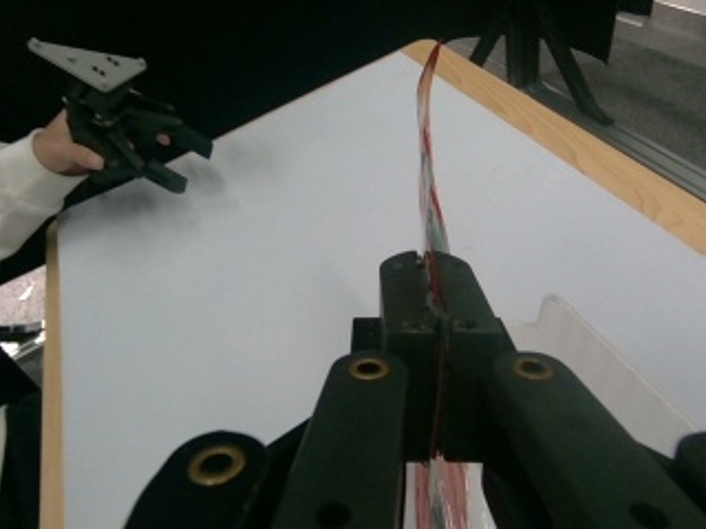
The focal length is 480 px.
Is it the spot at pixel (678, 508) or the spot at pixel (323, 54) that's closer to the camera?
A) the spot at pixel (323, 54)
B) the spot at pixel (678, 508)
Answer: B
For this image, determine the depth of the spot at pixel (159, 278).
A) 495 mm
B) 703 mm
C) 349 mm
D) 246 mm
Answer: A
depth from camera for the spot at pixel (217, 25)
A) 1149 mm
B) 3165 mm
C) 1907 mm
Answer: A
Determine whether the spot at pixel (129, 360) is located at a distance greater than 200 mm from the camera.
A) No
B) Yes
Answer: B
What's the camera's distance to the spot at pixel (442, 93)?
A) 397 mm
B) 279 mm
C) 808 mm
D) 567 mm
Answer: D
